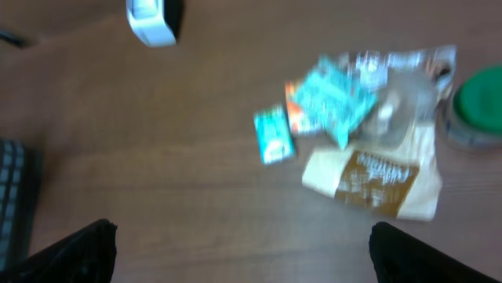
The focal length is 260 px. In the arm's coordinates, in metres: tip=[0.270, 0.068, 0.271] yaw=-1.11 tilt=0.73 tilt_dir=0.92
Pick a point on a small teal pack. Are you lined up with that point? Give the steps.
Small teal pack: pixel (271, 123)
Going straight down, the gripper lands at: (325, 206)
Gap right in the picture ≈ -0.071 m
Gap up in the picture ≈ 0.121 m
Picture right, in the arm's axes = (cos(yaw), sin(yaw)) = (cos(-1.11), sin(-1.11)) = (0.445, -0.896)
Picture up, in the arm's axes = (-sin(yaw), cos(yaw)) = (0.896, 0.445)
Move = gap right * picture right + gap up * picture up = -0.071 * (0.445, -0.896) + 0.121 * (0.896, 0.445) = (0.077, 0.117) m
New position = tip + move = (0.270, 0.068) + (0.077, 0.117) = (0.347, 0.185) m
Distance to move = sqrt(0.077^2 + 0.117^2) = 0.140 m
Lined up (within 0.02 m)? 0.140 >= 0.02, so no
